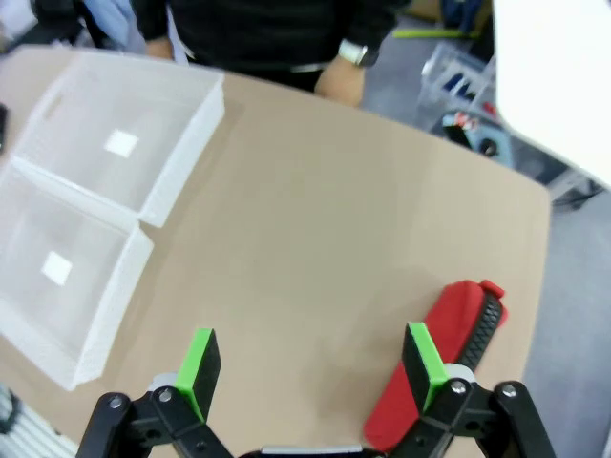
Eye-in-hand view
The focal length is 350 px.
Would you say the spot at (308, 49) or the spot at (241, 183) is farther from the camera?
The spot at (308, 49)
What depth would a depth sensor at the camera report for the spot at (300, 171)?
Approx. 44.8 cm
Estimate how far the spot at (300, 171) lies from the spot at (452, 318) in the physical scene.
Approx. 26.0 cm
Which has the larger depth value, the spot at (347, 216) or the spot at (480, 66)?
The spot at (480, 66)
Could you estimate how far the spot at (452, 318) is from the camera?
Approx. 33.0 cm
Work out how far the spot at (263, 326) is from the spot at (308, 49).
Approx. 42.9 cm
